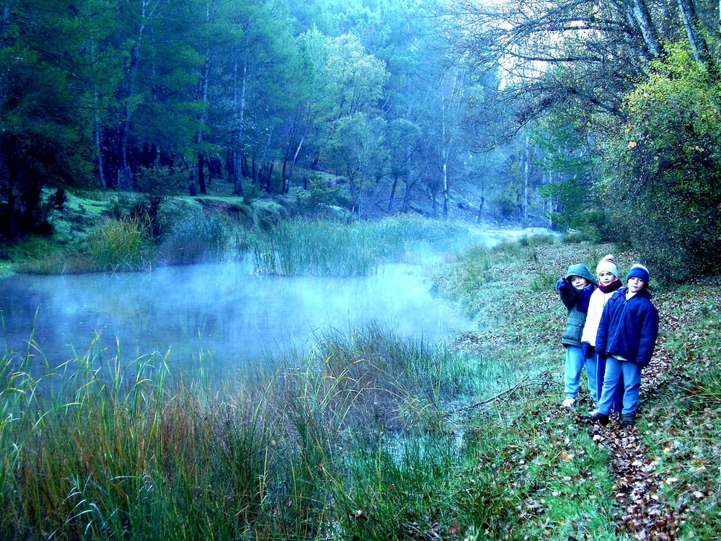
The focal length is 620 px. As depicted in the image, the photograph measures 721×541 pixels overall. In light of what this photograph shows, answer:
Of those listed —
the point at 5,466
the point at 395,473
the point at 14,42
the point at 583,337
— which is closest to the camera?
the point at 5,466

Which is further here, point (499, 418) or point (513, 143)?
point (513, 143)

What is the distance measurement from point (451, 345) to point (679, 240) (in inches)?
159

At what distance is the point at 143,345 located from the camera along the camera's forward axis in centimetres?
962

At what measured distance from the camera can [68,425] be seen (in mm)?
4453

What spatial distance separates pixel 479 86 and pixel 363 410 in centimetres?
2533

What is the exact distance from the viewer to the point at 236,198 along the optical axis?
96.3 feet

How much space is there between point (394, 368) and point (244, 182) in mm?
27781

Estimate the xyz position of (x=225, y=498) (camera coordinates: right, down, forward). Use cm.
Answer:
(-91, 154, 415)

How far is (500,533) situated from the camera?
3.79 metres

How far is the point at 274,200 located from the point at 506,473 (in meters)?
28.2

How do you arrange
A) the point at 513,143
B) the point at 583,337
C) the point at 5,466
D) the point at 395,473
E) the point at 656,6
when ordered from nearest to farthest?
1. the point at 5,466
2. the point at 395,473
3. the point at 583,337
4. the point at 656,6
5. the point at 513,143

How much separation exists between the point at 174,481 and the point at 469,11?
11.1m

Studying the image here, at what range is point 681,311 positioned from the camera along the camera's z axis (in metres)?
8.33

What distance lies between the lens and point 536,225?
4978 centimetres

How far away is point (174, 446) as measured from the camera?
179 inches

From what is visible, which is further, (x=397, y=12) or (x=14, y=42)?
(x=397, y=12)

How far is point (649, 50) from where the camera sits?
35.0 feet

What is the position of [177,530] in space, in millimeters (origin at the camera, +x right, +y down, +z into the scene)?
(-1089, 1548, 3666)

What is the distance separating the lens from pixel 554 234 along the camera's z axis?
29.7 meters

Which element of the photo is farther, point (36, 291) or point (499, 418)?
point (36, 291)

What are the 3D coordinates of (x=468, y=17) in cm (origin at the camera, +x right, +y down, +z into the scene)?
(219, -514, 1251)

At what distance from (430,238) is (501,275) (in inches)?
479
